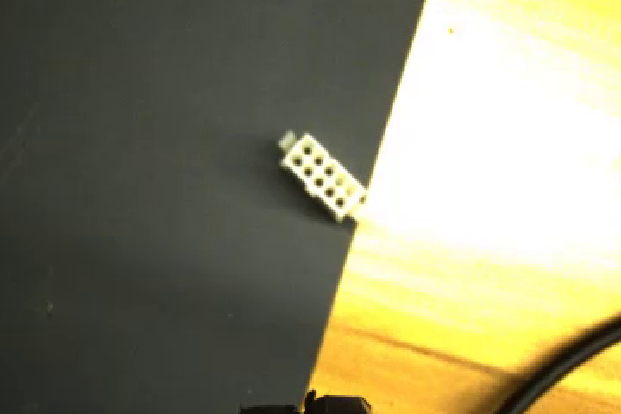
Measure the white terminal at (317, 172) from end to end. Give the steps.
Real size ≈ 2.8 cm
Edges: (282, 138), (358, 211)
Apparent size = √((358 - 282)² + (211 - 138)²) = 105 px
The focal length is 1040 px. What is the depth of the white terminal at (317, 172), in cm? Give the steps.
Distance from the camera = focal length × real size / apparent size = 1040 × 2.8 / 105 = 27.7 cm
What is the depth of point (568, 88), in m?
0.271
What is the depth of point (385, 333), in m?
0.280
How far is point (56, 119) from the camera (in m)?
0.258
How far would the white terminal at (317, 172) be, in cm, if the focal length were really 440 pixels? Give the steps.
Distance from the camera = focal length × real size / apparent size = 440 × 2.8 / 105 = 11.7 cm
